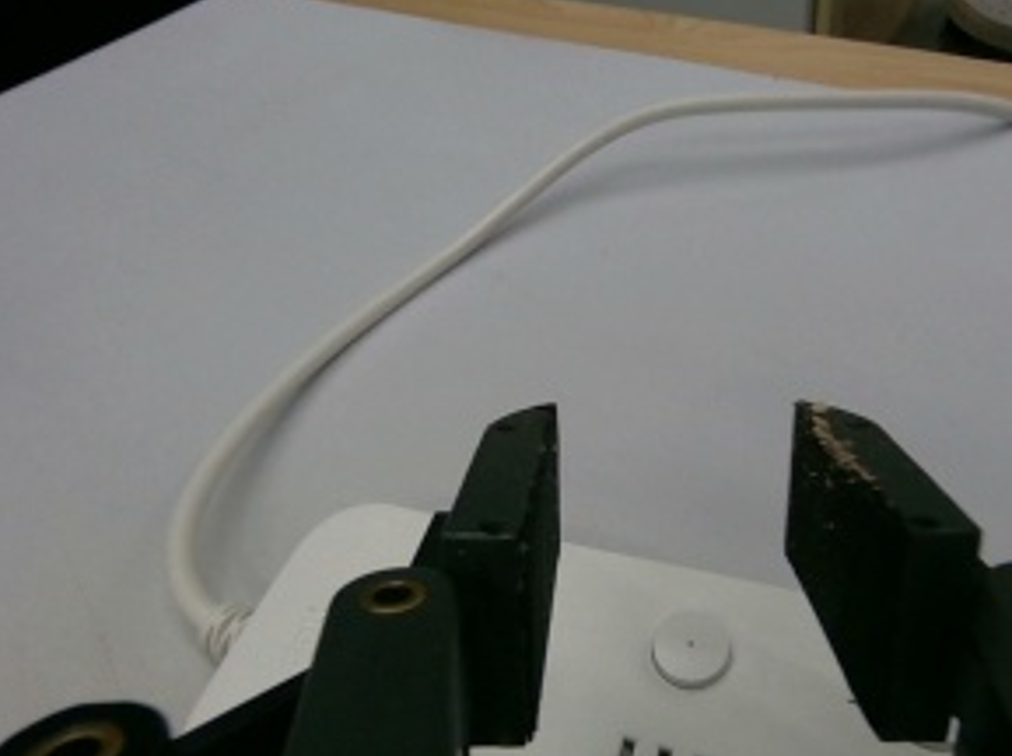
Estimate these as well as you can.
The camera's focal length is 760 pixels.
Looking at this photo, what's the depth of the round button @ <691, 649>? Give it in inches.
5.6 inches
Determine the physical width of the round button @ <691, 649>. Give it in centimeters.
1.4 centimeters
